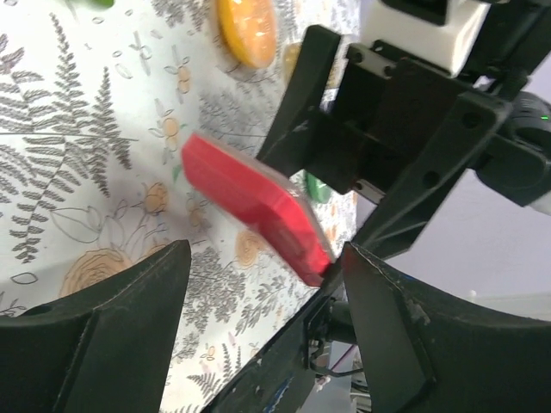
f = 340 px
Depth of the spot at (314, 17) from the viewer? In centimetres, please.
43.2 centimetres
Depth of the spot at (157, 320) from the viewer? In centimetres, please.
10.7 centimetres
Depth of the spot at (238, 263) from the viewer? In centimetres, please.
27.8 centimetres
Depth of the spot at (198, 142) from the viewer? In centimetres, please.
14.3 centimetres
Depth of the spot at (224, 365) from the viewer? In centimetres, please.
26.5 centimetres
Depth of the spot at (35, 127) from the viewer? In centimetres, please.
13.1 centimetres
